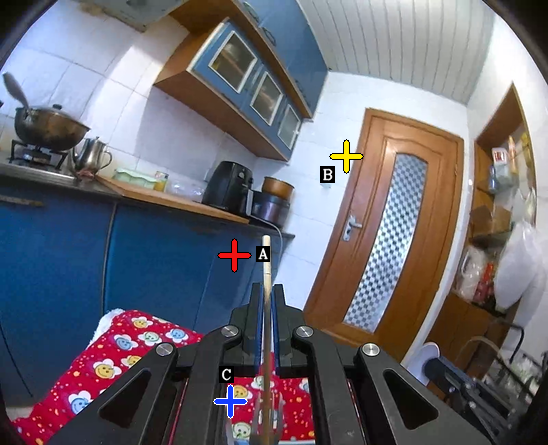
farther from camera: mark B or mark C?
Mark B
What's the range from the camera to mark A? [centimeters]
Around 99 centimetres
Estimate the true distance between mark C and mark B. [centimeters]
Around 157 centimetres
